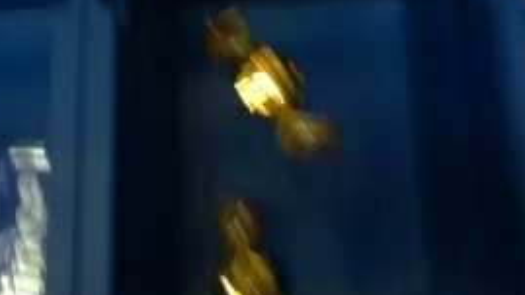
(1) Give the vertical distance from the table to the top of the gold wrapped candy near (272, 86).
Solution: 0.017 meters.
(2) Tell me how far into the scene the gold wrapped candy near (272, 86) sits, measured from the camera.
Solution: 0.209 meters.
